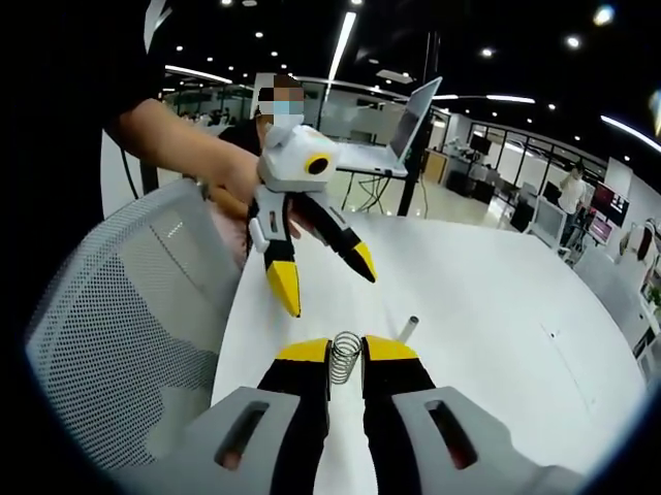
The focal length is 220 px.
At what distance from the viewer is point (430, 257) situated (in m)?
0.459

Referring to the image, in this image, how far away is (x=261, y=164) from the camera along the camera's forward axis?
212 millimetres

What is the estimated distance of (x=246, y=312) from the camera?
0.264m

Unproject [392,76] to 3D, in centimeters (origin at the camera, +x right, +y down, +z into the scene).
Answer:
(132.6, -414.5, 417.0)

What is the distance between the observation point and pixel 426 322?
29.6cm

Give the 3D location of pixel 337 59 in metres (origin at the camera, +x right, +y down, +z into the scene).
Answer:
(-0.054, -4.337, 3.804)

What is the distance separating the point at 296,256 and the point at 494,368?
38.2 cm

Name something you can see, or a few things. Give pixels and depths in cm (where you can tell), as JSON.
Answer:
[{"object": "spring", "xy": [345, 358], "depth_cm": 11.6}, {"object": "pin", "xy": [409, 329], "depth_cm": 22.8}, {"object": "grey mesh chair", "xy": [134, 340]}, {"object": "laptop", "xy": [398, 130]}]

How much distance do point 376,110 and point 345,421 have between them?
19.254 feet

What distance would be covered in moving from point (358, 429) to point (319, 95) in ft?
19.952

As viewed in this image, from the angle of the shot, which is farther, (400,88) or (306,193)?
(400,88)

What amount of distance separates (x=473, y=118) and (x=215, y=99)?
7.170 metres

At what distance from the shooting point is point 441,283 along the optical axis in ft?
1.257

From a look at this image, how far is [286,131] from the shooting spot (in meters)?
0.189

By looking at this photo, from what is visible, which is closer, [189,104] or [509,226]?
[509,226]

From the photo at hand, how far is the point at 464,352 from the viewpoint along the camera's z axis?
24.8cm

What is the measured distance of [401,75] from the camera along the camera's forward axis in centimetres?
404.4

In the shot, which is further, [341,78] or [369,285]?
[341,78]
